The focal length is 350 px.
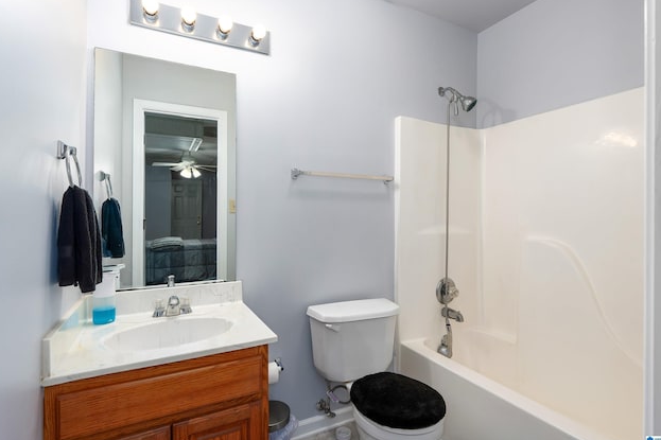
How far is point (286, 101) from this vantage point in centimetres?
187

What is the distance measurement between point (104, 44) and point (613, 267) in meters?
2.65

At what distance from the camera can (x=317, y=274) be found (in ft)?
6.44

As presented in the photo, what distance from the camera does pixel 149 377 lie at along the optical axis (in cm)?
113

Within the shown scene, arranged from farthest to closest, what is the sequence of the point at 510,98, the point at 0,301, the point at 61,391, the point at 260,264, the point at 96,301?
the point at 510,98, the point at 260,264, the point at 96,301, the point at 61,391, the point at 0,301

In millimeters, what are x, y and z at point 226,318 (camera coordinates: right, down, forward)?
(-453, 430, 1512)

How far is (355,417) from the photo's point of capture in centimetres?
155

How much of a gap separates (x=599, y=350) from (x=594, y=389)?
208 mm

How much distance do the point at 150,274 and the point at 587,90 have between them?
252cm

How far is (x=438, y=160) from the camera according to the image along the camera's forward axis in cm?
233

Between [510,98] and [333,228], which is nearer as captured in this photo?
[333,228]

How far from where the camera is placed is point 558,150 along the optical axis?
2042 millimetres

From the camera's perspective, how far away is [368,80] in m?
2.13

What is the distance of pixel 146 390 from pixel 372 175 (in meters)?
1.55

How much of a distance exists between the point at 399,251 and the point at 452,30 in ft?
5.40

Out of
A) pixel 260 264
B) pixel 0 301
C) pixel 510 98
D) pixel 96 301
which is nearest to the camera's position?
pixel 0 301

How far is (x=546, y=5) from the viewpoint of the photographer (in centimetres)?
216

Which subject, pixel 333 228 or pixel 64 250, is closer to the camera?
pixel 64 250

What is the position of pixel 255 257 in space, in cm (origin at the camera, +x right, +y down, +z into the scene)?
(-39, 19, 180)

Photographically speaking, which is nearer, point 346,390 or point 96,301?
point 96,301

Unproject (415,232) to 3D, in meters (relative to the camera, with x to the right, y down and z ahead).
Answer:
(0.55, 0.08, 2.25)

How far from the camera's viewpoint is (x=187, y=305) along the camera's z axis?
159 centimetres

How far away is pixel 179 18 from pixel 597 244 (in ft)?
7.87
